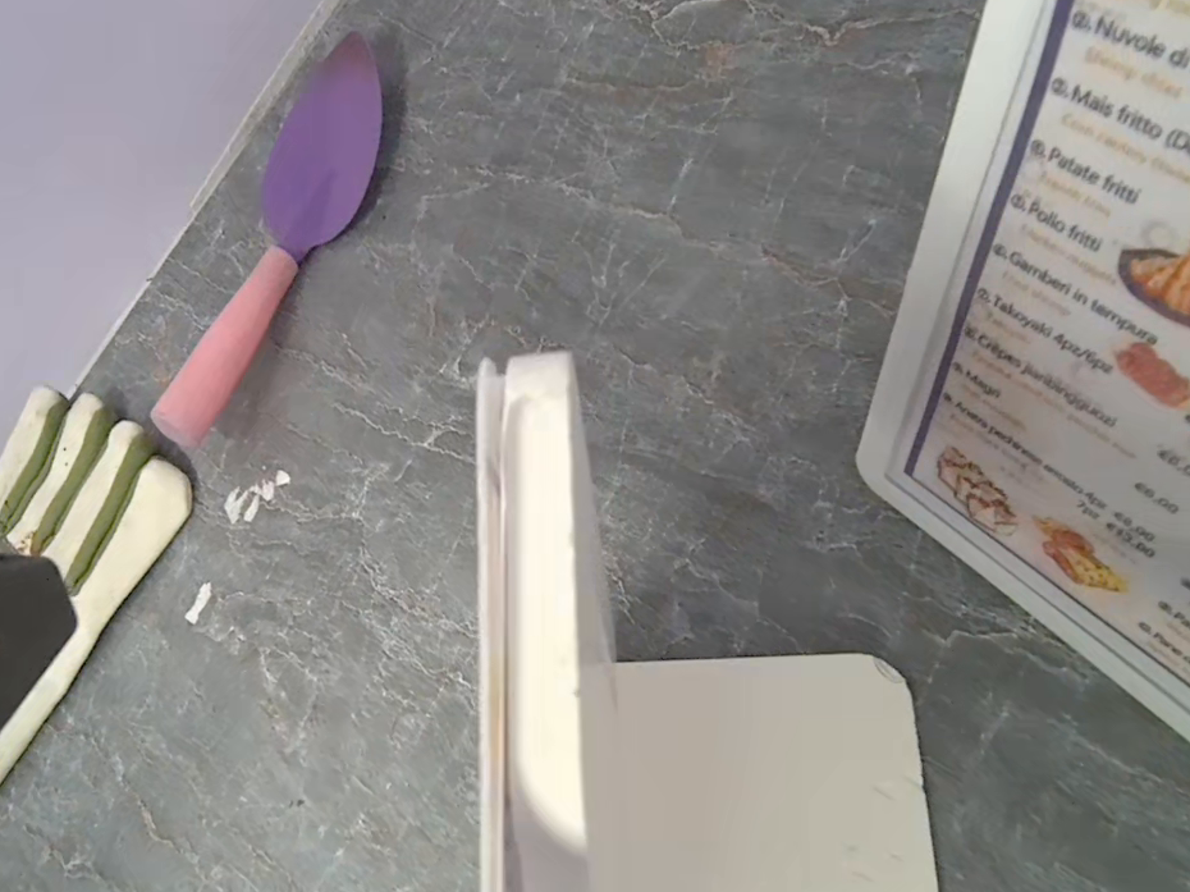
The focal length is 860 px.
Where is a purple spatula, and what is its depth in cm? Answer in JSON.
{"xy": [324, 155], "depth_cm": 43.0}
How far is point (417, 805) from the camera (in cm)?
33.2
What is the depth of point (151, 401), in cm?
45.6
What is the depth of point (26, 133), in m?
0.444
